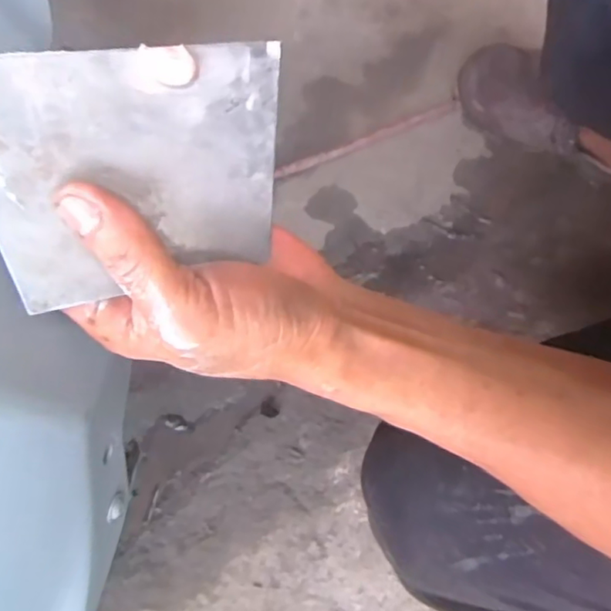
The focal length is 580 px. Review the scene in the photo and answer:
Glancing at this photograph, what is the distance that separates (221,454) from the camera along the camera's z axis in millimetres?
624

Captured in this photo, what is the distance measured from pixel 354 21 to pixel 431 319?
2.048 ft

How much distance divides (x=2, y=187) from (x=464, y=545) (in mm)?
302

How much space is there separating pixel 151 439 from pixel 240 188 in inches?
17.55

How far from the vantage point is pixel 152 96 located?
0.21 m

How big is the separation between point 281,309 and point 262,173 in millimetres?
62

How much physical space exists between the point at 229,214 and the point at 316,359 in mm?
73

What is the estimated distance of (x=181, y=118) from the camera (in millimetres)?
222

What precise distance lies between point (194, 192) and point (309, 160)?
49.3cm

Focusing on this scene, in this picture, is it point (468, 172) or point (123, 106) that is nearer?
point (123, 106)

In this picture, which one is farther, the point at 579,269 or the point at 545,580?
the point at 579,269

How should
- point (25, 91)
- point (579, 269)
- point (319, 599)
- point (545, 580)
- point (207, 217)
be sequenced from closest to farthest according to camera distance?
point (25, 91) → point (207, 217) → point (545, 580) → point (319, 599) → point (579, 269)

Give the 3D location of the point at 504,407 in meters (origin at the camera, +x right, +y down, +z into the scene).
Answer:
(0.090, 0.046, 0.260)

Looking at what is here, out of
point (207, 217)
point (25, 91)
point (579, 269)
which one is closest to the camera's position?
point (25, 91)

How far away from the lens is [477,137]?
0.73 metres

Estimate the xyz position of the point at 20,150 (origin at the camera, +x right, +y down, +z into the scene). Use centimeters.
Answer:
(-9.9, -5.4, 19.9)

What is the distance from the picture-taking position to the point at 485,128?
73.2 cm

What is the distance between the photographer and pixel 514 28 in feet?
2.56

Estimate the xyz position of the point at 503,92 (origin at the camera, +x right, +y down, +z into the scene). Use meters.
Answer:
(0.237, -0.254, 0.703)

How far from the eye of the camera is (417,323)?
0.889 ft

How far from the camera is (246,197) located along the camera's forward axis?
247mm

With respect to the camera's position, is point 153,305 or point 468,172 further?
point 468,172

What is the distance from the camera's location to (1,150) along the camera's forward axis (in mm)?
196
